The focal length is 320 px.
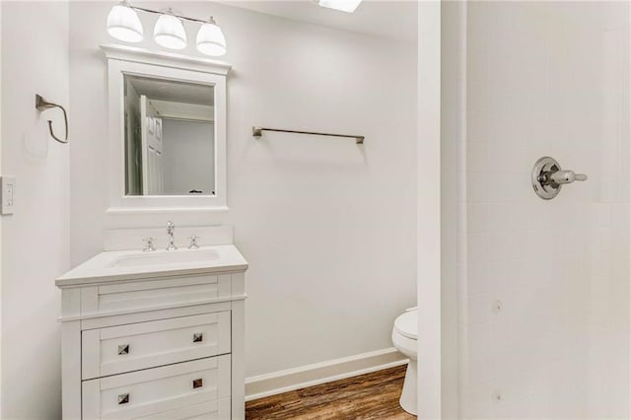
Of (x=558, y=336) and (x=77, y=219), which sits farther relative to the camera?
(x=77, y=219)

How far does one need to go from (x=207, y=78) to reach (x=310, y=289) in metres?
1.38

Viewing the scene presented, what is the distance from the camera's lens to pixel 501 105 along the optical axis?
1023 millimetres

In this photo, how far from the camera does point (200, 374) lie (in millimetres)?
1350

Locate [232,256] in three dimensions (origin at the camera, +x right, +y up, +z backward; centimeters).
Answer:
(-40, -23, -155)

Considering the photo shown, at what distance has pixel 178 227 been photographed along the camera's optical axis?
175cm

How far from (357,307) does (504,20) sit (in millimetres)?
1727

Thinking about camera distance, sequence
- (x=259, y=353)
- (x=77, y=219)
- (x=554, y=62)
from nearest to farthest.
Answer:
(x=554, y=62)
(x=77, y=219)
(x=259, y=353)

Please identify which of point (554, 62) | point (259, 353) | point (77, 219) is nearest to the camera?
point (554, 62)

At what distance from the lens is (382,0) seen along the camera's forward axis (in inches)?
71.4

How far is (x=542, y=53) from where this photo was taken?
3.62ft

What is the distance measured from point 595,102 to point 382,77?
1.26 metres

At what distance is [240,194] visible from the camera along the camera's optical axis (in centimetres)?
187

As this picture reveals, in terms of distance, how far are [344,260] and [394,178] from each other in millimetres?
675

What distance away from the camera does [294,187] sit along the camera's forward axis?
1.98 metres

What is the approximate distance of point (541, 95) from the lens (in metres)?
1.10

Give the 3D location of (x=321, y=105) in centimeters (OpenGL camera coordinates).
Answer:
(4, 66, -204)

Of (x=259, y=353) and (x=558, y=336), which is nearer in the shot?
(x=558, y=336)

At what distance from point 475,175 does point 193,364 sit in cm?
129

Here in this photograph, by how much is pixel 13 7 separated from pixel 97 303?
3.54 ft

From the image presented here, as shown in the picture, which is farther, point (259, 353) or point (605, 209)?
point (259, 353)

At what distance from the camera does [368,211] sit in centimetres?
218

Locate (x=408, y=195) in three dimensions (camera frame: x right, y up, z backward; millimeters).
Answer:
(667, 102, -2309)
